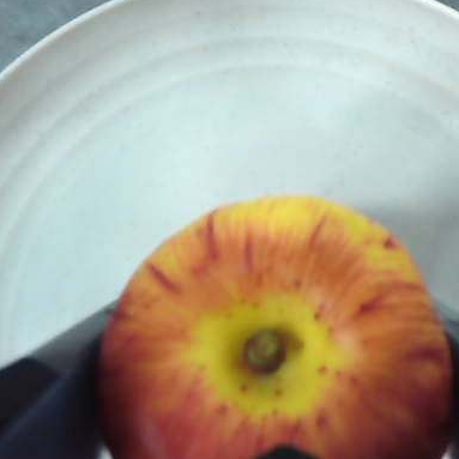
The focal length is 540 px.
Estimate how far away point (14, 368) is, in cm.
9.2
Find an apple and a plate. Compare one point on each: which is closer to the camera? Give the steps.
Apple: pixel (279, 325), depth ≈ 9.2 cm
Plate: pixel (204, 91), depth ≈ 16.6 cm
Compare the depths: 9.2 < 16.6
Answer: apple
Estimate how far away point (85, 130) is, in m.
0.166
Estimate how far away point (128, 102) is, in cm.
16.6
